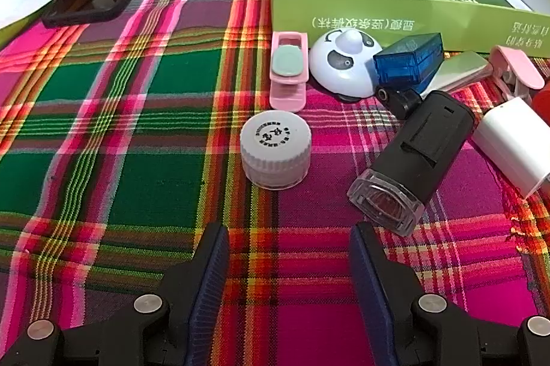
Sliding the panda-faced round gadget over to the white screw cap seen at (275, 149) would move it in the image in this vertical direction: down.
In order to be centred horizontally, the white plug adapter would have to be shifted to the left.
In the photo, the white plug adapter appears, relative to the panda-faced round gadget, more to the right.
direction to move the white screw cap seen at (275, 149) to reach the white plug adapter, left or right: right
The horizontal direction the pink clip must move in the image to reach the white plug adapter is right.
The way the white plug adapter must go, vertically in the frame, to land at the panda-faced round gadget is up.
